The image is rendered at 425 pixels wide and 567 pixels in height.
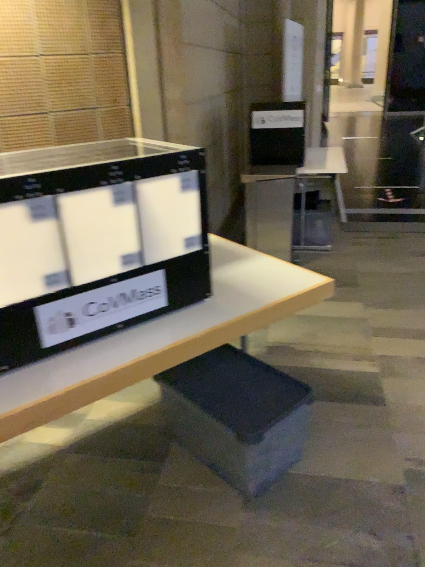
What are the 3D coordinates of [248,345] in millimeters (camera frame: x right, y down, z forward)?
(203, 380, 2639)

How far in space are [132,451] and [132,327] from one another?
79 centimetres

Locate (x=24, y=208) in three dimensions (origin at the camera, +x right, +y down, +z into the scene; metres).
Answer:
(-0.47, -0.17, 1.20)

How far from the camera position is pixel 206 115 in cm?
417

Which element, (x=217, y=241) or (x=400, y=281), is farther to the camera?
(x=400, y=281)

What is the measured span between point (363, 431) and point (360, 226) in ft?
10.0

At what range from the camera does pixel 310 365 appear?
2.56 m

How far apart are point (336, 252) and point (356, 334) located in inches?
55.7

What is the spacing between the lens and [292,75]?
4902 millimetres

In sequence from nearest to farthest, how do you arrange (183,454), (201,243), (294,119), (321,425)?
(201,243) < (183,454) < (321,425) < (294,119)

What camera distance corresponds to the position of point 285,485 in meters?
1.83

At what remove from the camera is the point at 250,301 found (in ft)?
5.39

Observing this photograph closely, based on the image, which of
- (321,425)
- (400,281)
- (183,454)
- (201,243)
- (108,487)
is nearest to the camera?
(201,243)

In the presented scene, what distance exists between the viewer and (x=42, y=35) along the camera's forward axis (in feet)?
7.10

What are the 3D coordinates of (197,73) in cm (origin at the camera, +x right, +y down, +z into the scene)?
(-12, -171, 397)

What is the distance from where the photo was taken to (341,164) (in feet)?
16.2

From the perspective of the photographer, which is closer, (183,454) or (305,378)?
(183,454)

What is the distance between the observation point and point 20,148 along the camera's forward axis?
2225mm

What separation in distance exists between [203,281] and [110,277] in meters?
0.35

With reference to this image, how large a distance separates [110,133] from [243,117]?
108 inches

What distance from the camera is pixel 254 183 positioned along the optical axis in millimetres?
3631

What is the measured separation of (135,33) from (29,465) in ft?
6.92

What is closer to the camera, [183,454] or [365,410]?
[183,454]
